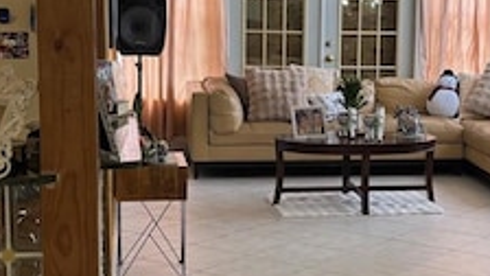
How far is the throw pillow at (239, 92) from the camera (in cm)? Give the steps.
Opposite edges: (226, 72), (247, 120)
Physical size ≈ 43.8 cm
Size in the image = √((247 - 226)² + (120 - 72)²) = 52 px
Focal length ≈ 960 px
Depth = focal length · physical size / size in the image = 960 · 43.8 / 52 = 808.6 cm
